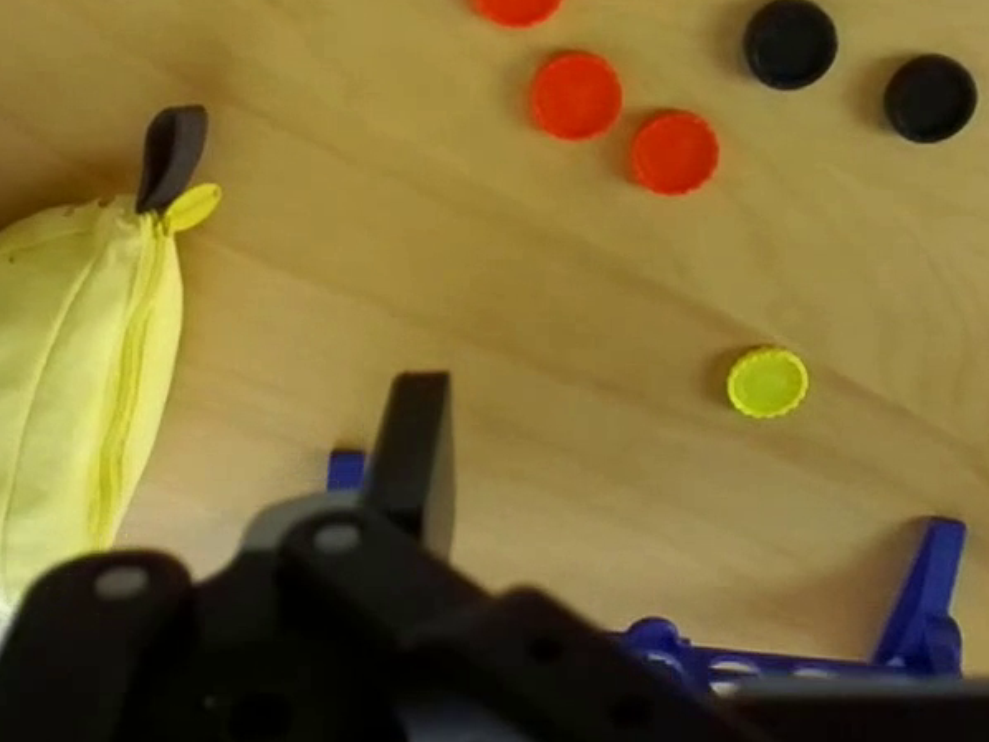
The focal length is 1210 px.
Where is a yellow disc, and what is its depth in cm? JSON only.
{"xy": [766, 382], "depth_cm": 48.9}
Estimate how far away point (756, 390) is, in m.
0.490
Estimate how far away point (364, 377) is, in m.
0.483
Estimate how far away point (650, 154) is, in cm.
44.0
